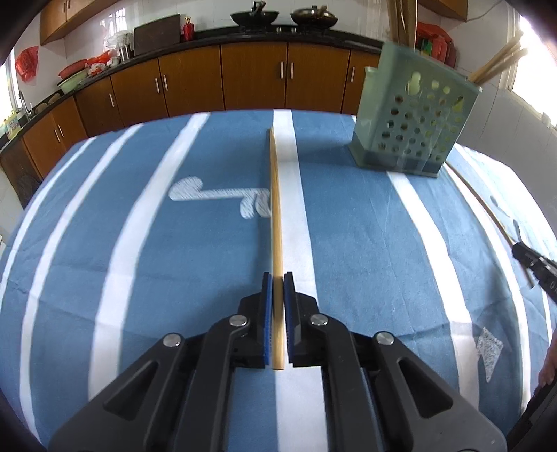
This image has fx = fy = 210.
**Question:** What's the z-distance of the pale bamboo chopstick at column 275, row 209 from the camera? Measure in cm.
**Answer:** 16.6 cm

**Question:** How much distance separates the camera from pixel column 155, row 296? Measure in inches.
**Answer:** 4.9 in

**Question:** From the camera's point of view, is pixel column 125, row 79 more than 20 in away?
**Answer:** yes

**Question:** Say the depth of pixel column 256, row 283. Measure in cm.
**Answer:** 13.5 cm

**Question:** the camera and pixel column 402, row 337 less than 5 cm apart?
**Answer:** no

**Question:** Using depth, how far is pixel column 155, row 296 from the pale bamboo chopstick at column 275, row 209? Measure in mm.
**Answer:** 111 mm

